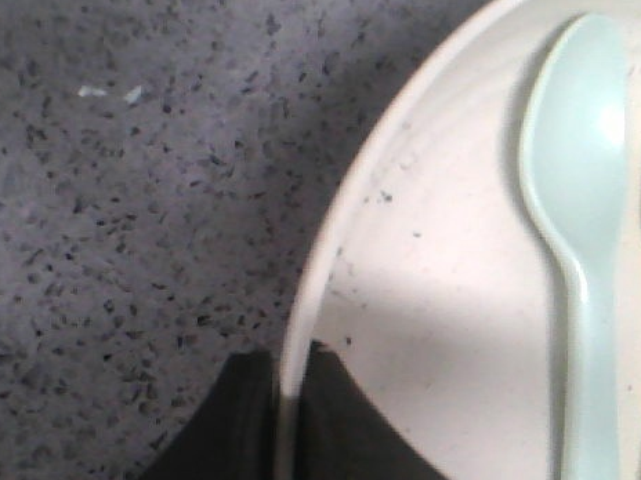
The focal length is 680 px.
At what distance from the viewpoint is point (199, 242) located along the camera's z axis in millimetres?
144

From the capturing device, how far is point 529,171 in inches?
6.52

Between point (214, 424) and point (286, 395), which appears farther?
point (286, 395)

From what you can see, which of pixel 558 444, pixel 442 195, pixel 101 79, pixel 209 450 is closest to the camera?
pixel 209 450

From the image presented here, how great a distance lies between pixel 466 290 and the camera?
0.162m

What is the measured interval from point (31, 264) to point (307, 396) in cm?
6.5

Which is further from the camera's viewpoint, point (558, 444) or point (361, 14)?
point (558, 444)

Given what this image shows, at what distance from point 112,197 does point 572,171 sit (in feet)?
0.362

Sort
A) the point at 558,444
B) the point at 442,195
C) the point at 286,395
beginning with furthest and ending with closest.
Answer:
the point at 558,444, the point at 442,195, the point at 286,395

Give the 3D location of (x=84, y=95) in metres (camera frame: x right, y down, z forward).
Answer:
(-0.048, -0.029, 0.135)

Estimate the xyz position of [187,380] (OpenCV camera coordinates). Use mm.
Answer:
(-28, 30, 143)

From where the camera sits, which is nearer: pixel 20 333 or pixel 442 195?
pixel 20 333

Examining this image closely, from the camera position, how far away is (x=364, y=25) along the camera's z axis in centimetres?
15.7

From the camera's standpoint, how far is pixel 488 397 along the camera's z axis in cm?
16.6

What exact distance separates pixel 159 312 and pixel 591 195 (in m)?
0.110

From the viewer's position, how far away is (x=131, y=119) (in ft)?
0.454

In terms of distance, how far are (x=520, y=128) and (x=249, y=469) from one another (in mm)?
113

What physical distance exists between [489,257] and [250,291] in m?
0.059

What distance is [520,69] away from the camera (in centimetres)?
16.2

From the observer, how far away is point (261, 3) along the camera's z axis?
148 millimetres

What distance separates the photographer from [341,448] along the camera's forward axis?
3.37 inches

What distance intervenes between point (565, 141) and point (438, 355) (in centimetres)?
6.1

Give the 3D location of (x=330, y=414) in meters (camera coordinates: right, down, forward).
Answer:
(0.001, 0.025, 0.096)
